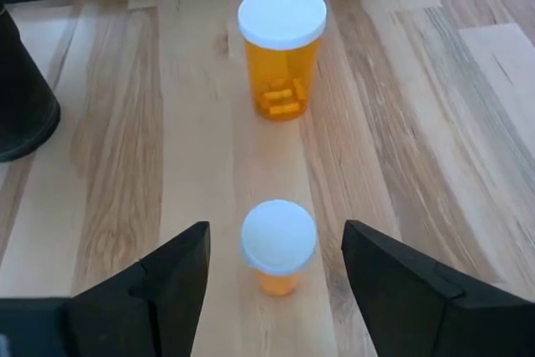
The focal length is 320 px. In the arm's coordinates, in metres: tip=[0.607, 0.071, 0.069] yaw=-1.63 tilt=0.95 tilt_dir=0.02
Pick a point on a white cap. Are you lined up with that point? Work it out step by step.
White cap: at (277, 247)
Spot straight below the gripper: (280, 237)
Gap right in the image ≈ -0.001 m
Gap up in the image ≈ -0.003 m
Image right, in the arm's axes = (cos(yaw), sin(yaw)) = (cos(-1.63), sin(-1.63)) = (-0.059, -0.998)
Image up, in the arm's axes = (-sin(yaw), cos(yaw)) = (0.998, -0.059)
Move = gap right × image right + gap up × image up = -0.001 × (-0.059, -0.998) + (-0.003) × (0.998, -0.059) = (-0.003, 0.001) m
Target = tip + move = (0.607, 0.071) + (-0.003, 0.001) = (0.604, 0.072) m
Length of the move = √((-0.003)² + 0.001²) = 0.003 m
Lined up (within 0.02 m)? 0.003 < 0.02, so yes
